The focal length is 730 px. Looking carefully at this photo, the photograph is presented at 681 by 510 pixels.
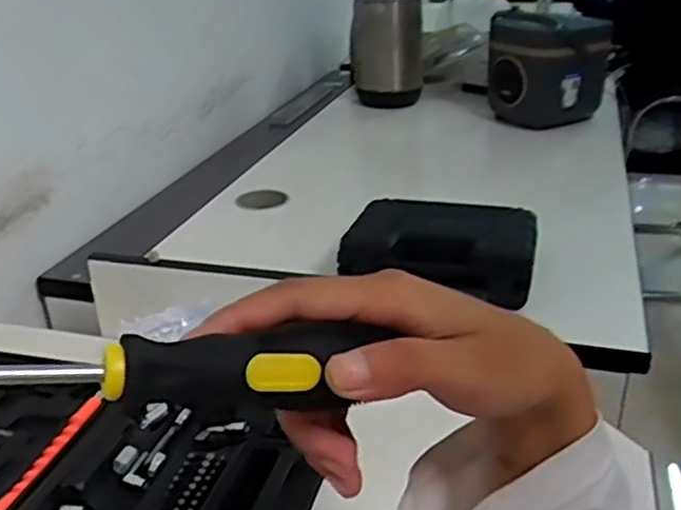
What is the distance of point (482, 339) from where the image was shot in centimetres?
26.5

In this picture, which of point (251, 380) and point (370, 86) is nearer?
point (251, 380)

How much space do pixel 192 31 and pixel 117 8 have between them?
0.123 m

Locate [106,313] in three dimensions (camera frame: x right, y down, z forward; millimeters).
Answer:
(-239, 60, 752)

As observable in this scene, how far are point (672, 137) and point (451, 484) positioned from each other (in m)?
1.990

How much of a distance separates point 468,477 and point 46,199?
2.343 ft

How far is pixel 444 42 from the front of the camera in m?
1.752

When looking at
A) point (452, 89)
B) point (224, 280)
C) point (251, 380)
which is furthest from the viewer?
point (452, 89)

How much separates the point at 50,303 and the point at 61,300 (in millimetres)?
19

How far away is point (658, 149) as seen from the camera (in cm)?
207.8

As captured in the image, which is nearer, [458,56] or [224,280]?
[224,280]

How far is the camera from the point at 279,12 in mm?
1347

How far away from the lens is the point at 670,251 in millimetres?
2507

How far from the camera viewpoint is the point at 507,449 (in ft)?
1.029

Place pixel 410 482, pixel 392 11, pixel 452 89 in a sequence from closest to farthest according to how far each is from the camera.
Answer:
pixel 410 482
pixel 392 11
pixel 452 89

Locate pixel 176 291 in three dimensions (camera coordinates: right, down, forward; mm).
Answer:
(-160, 35, 716)

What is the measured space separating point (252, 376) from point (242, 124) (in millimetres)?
1139

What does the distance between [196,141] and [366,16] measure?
1.945ft

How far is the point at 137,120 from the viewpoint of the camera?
109.5cm

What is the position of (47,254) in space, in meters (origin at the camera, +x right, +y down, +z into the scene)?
(-0.358, -0.001, 0.896)

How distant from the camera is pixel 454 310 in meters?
0.269

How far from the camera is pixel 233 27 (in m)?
1.222

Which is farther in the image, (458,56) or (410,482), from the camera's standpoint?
(458,56)
